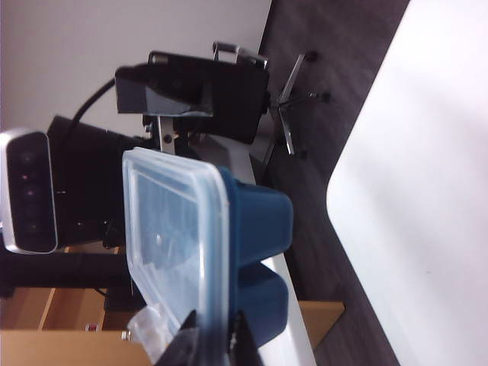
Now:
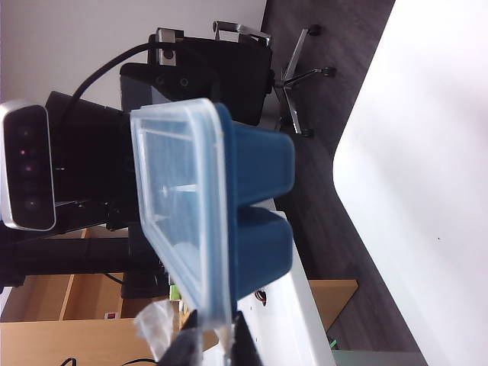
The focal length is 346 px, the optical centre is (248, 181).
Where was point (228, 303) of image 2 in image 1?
moved
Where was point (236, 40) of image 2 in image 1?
[234, 61]
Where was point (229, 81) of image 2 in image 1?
[226, 101]
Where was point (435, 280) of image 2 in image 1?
[421, 313]
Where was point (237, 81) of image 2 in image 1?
[234, 101]
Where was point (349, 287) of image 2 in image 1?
[336, 309]
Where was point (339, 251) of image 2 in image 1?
[327, 273]
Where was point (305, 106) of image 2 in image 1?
[299, 128]
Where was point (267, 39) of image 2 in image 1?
[264, 62]
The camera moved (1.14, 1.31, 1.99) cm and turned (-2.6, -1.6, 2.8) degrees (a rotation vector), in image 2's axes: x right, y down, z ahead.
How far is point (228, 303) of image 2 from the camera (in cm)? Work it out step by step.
In image 1: it moved, so can't triangulate
Depth ~ 9.4 cm
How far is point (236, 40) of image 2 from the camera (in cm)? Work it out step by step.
In image 1: (234, 61)
Lens distortion: small
With the camera's turn undone = (234, 61) rotated by (2.6, 1.6, -2.8) degrees = (237, 44)
Parallax in y = 44 - 40 = 4 px, too small to triangulate
Depth ~ 238.1 cm
